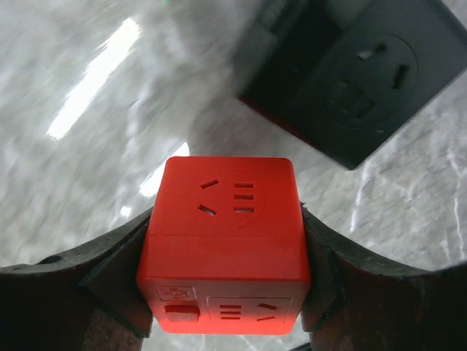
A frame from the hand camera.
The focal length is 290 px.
Query: Checking: how far is the red plug block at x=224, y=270 from my camera right now (cm)? Return JSON.
Result: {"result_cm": 9.7}
